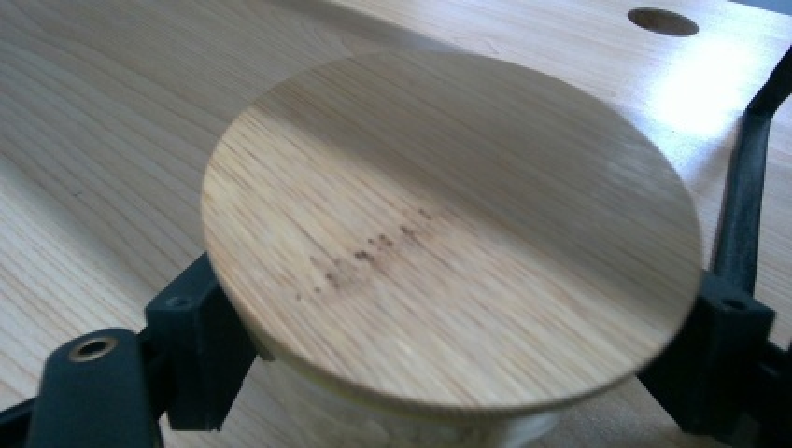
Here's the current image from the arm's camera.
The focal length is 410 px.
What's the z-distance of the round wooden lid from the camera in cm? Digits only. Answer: 5.1
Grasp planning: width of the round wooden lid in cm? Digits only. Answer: 6.0
